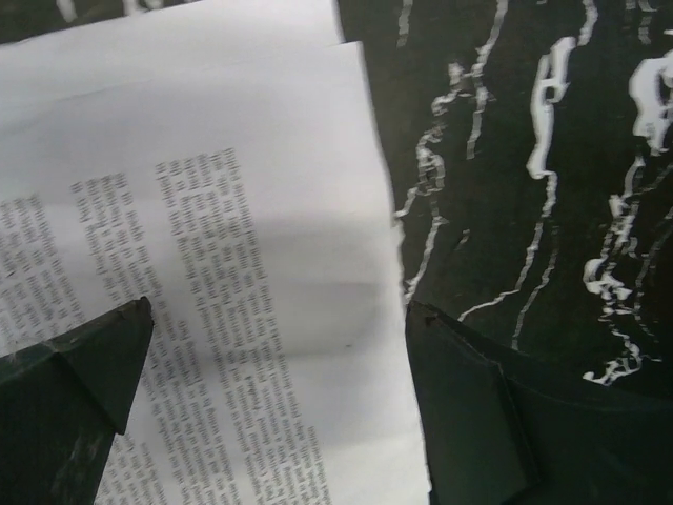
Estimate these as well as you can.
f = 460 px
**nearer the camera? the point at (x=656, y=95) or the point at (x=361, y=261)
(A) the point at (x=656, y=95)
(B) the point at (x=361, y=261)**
B

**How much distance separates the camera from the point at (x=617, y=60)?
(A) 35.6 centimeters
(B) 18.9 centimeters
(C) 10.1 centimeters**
B

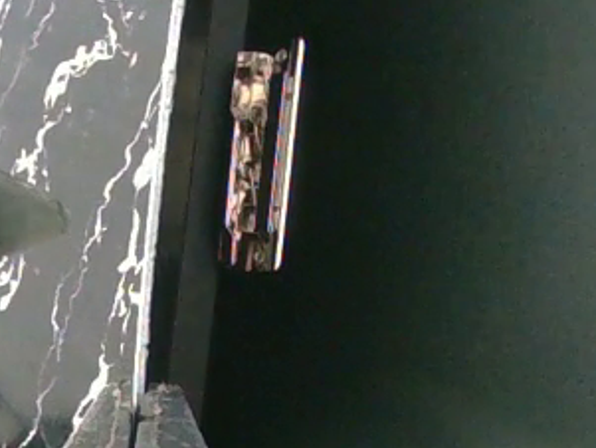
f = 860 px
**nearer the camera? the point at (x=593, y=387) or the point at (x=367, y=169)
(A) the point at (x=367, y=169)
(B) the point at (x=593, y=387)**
B

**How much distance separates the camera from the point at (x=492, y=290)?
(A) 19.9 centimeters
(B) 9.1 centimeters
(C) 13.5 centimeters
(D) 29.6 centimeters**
D

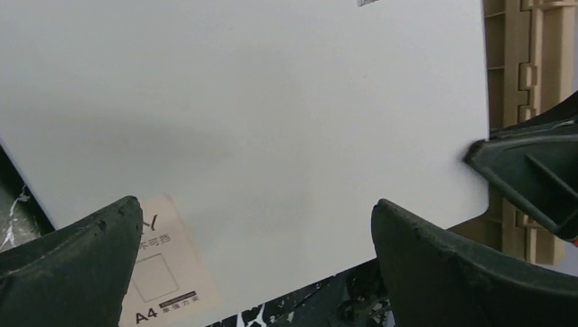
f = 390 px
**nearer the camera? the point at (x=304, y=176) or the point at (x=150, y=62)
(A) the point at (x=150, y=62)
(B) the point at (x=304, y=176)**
A

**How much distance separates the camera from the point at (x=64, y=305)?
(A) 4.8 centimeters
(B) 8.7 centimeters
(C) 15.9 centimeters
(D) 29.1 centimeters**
B

